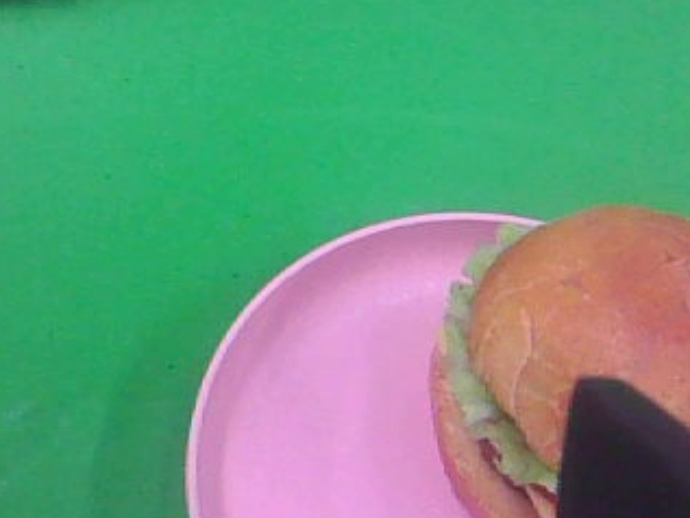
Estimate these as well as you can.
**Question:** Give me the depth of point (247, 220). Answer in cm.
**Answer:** 45.0 centimeters.

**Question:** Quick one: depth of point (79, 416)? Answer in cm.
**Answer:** 39.3 centimeters.

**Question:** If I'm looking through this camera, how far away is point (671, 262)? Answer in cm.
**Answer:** 31.3 centimeters.

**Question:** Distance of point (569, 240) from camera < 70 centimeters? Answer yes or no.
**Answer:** Yes.

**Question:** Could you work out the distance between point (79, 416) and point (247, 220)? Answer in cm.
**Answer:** 10.7 centimeters.

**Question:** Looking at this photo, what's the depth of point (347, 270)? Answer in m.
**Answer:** 0.418 meters.

